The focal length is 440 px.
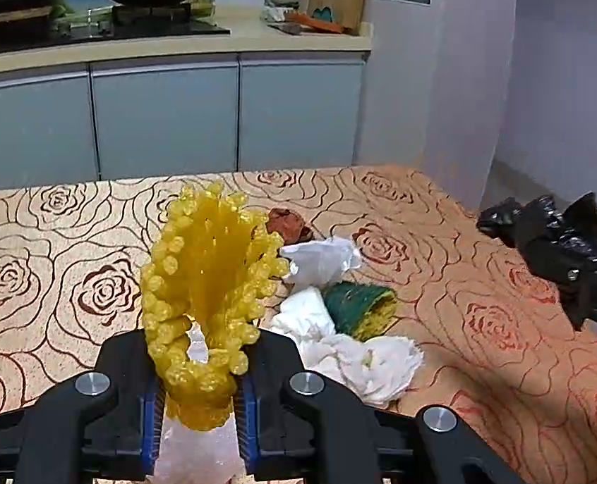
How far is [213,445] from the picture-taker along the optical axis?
0.175 metres

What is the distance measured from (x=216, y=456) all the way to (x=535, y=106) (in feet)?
8.042

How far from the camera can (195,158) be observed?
1063 millimetres

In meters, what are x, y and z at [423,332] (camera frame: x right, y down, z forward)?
(0.103, 0.072, 0.336)

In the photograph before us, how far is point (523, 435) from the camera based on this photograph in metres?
0.254

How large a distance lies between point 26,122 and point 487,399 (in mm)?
998

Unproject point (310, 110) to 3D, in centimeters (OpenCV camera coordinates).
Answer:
(3.9, -35.1, 114.0)

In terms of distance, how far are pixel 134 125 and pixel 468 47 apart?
2.756ft

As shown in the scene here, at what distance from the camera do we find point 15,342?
0.263m

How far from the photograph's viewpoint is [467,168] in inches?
45.43

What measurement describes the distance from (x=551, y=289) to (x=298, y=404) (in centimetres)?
41.0

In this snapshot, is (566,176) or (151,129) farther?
(566,176)

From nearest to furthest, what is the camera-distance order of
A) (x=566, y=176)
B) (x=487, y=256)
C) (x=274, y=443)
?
(x=274, y=443), (x=487, y=256), (x=566, y=176)

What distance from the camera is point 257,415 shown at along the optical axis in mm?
77

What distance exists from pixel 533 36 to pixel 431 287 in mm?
2224

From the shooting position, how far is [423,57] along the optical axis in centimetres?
94.8

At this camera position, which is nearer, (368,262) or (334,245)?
(334,245)

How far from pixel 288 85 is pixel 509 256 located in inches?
31.56

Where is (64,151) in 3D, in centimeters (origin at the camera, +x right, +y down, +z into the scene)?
(-54.2, -21.0, 89.6)

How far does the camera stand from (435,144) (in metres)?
1.049

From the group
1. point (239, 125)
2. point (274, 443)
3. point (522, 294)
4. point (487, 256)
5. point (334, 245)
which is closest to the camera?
point (274, 443)

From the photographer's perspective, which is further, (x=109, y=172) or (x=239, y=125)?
(x=239, y=125)

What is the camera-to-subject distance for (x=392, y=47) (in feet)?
3.398
